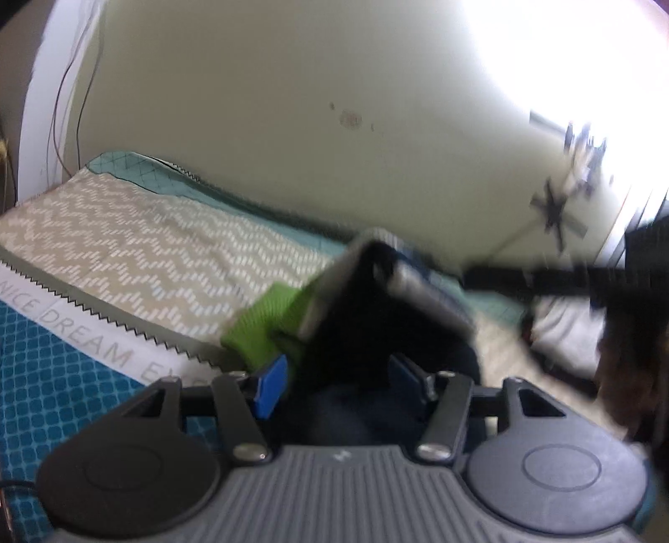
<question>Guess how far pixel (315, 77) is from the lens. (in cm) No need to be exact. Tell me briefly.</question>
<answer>In camera coordinates, pixel (315, 77) has a depth of 46cm.</answer>
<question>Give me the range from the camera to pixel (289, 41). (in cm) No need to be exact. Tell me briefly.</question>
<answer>Pixel (289, 41) appears at a camera distance of 42cm.</answer>
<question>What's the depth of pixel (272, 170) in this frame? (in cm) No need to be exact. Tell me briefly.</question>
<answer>From the lens, pixel (272, 170) is about 54cm away.</answer>
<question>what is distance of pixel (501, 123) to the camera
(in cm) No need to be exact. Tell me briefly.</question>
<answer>Measured from the camera, pixel (501, 123) is 53cm away.</answer>
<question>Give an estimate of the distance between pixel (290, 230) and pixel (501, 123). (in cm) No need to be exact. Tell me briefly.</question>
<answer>Pixel (290, 230) and pixel (501, 123) are 50cm apart.</answer>
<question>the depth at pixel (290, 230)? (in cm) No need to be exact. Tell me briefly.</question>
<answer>The depth of pixel (290, 230) is 55cm.</answer>
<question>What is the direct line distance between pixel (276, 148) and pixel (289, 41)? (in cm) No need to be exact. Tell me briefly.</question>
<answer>The real-world distance between pixel (276, 148) and pixel (289, 41) is approximately 21cm.</answer>
